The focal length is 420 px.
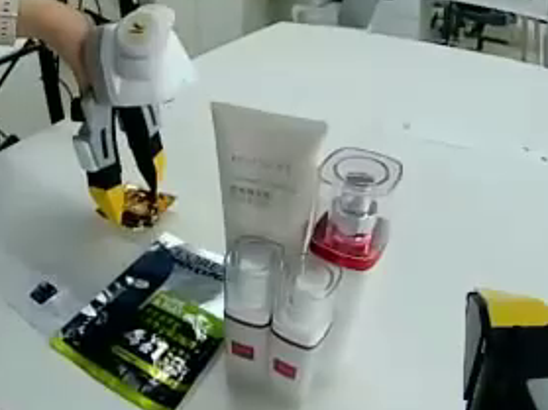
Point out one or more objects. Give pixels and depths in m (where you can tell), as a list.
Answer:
- small white sachet (44, 295): 0.319 m
- white tube (266, 175): 0.212 m
- green sachet (148, 326): 0.305 m
- red-collared clear bottle (352, 208)
- gold sachet (134, 208): 0.395 m

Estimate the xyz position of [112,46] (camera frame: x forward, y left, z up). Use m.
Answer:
(0.267, 0.116, 0.112)

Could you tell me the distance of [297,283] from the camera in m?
0.204

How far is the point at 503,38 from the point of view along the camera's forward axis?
9.459 ft

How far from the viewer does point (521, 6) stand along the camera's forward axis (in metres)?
2.133

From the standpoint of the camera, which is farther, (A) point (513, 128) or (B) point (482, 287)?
(A) point (513, 128)

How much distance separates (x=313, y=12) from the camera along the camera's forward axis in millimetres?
2465

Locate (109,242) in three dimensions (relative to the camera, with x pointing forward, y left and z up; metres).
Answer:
(0.385, 0.159, -0.041)

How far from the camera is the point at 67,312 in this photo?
0.309 m

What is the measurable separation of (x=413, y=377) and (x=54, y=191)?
421 millimetres

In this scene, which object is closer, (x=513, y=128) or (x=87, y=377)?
(x=87, y=377)

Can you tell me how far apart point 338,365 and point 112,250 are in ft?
0.761

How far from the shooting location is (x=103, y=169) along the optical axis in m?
0.337

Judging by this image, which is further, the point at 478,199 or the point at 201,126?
the point at 201,126

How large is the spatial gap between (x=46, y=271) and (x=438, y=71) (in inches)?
33.45

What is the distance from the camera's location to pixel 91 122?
310 millimetres

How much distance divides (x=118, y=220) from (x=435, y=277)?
0.298 metres

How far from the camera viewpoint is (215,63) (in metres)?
0.837
